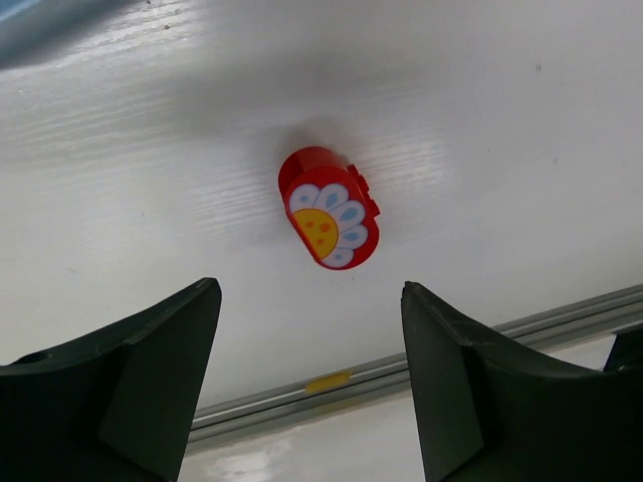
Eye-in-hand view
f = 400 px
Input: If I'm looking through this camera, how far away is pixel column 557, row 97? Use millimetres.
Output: Approx. 224 mm.
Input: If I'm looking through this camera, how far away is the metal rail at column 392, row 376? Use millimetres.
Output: Approx. 323 mm.
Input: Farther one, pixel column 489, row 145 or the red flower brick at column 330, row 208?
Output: Pixel column 489, row 145.
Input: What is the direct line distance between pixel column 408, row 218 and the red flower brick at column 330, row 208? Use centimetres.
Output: Approx. 7.1 cm.
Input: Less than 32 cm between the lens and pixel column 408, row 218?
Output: Yes.
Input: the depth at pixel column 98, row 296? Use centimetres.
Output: Approx. 23.1 cm.
